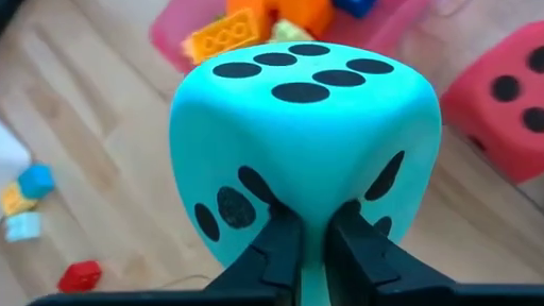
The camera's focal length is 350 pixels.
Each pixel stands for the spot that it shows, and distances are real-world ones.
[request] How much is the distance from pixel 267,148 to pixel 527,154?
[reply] Roughly 183 millimetres in a straight line.
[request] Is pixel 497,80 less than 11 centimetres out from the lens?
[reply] no
